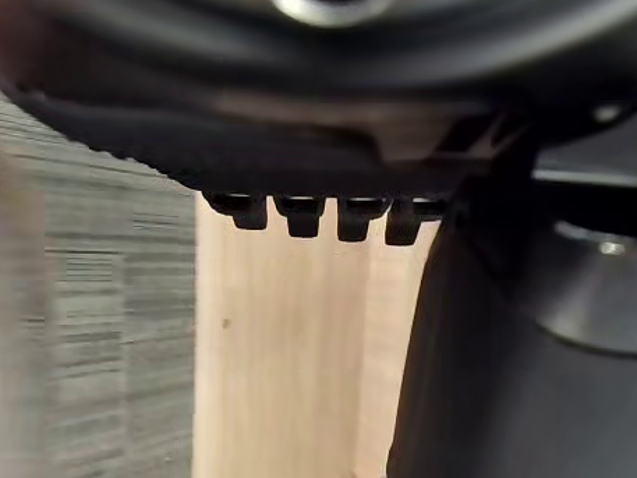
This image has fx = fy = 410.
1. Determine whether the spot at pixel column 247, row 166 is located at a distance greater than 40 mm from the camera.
Yes
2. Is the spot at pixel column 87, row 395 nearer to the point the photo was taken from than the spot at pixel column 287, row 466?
Yes
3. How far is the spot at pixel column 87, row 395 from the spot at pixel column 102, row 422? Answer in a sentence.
I'd say 55 mm.
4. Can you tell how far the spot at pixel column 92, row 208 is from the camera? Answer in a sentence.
It's 609 mm away.
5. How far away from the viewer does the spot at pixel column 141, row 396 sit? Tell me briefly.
669 mm.
